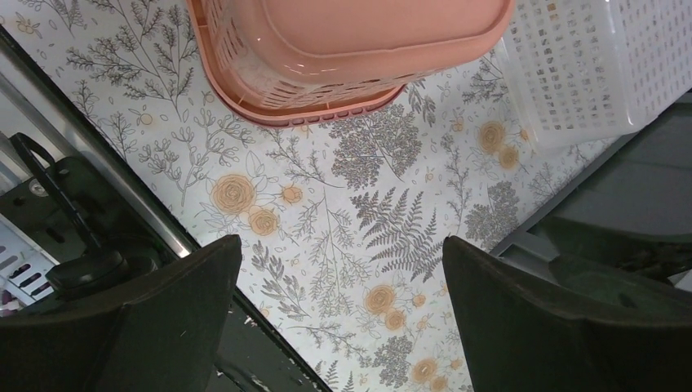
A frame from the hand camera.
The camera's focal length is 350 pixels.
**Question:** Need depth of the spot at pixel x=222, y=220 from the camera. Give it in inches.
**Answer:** 13.3 in

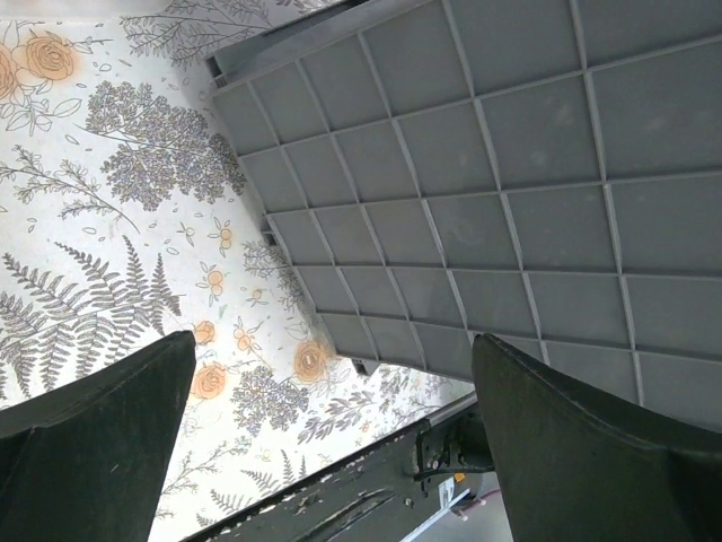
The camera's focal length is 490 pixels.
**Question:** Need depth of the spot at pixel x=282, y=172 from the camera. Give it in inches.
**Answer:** 14.2 in

